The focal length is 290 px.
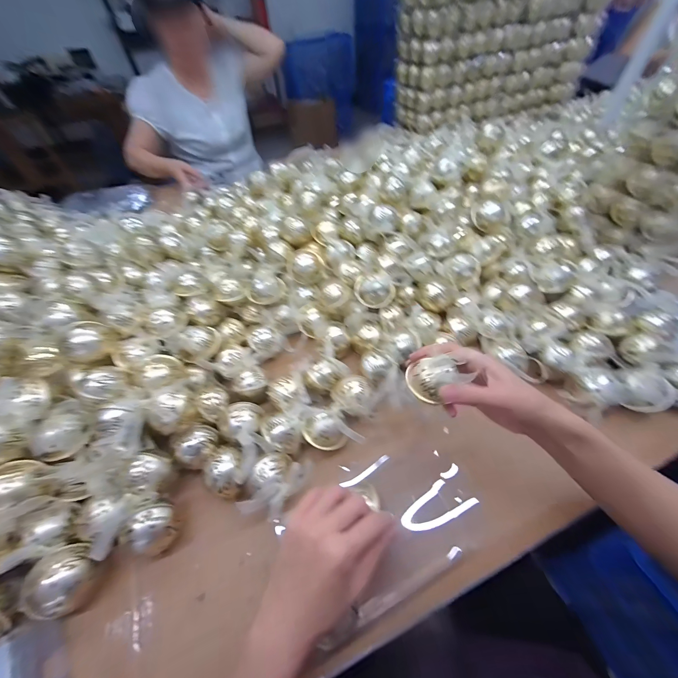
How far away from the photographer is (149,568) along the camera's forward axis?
0.317m

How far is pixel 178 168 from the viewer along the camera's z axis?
87.2 centimetres

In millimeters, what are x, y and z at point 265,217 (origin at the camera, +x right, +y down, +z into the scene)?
(-162, -269, 630)

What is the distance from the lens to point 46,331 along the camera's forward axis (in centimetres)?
37.7

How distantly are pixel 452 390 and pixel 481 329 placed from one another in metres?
0.212

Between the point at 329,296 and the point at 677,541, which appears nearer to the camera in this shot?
the point at 677,541

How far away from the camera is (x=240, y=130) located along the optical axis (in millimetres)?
1124

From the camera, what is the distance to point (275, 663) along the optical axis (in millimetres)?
210

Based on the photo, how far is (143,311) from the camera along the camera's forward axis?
417mm

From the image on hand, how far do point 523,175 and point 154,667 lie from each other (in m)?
1.009

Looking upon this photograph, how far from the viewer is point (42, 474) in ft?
1.042

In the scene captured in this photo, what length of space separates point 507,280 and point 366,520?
1.473ft

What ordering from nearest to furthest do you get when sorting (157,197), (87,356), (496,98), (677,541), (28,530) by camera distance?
(677,541) → (28,530) → (87,356) → (157,197) → (496,98)

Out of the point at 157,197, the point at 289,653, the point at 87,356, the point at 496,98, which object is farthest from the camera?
the point at 496,98

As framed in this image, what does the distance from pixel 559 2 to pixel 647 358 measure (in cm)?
123.9

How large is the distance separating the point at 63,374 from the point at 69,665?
302 mm

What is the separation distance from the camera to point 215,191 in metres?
0.786

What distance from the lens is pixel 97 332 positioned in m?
0.377

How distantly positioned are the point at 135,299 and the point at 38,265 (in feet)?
0.637

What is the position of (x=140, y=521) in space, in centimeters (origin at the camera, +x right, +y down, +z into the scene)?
(-20.5, 18.9, 29.6)

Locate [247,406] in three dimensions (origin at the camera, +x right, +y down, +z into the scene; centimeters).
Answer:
(-12.2, 8.9, 37.8)

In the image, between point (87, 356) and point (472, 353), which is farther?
point (87, 356)

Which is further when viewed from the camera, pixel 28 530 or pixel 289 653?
pixel 28 530
